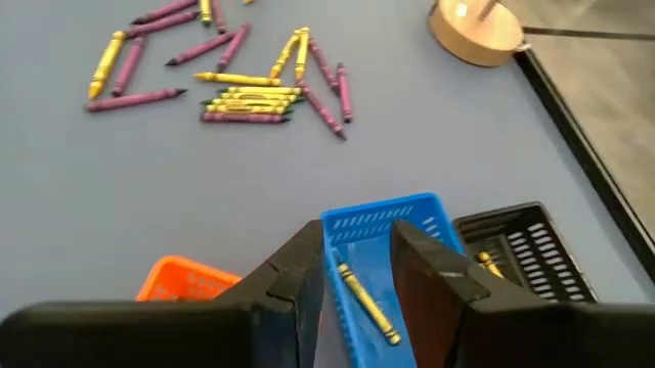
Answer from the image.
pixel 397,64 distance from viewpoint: 0.451 m
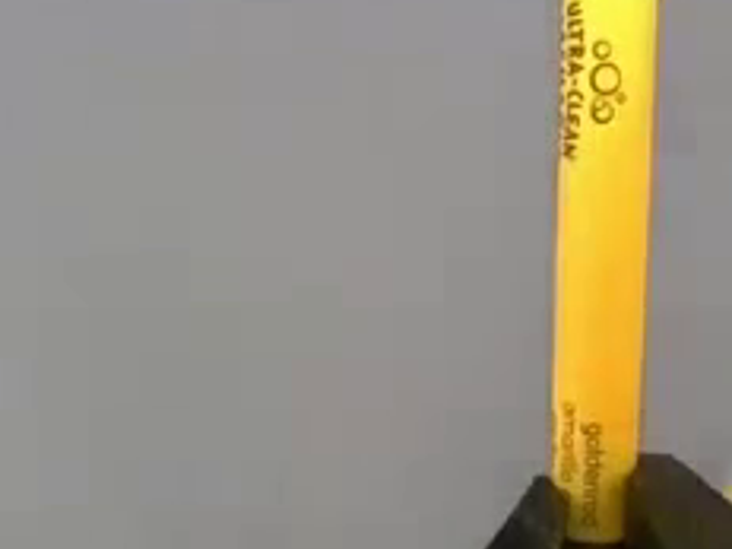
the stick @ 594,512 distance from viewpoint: 0.090 m
